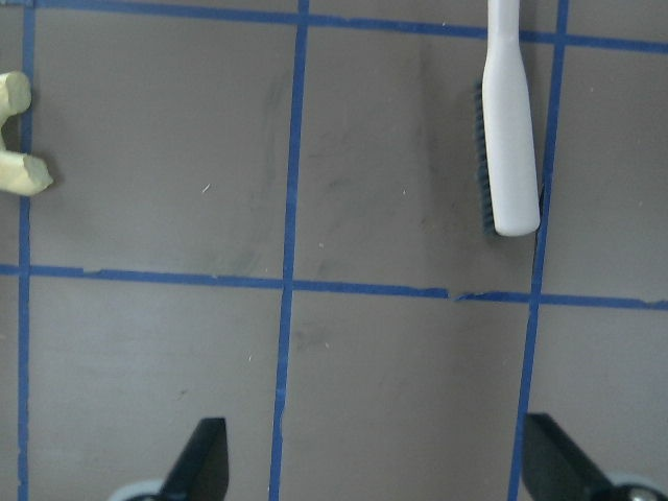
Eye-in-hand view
Input: Would a move to the left bring the gripper in line with the brush handle at <506, 112>? Reply YES or NO.
Output: NO
Input: What's the approach distance from the fingertips to the brush handle at <506, 112> (m)?
Output: Approximately 0.246 m
Input: vertical distance from gripper axis to the brush handle at <506, 112> (tool frame) (m)?
Output: Up 0.146 m
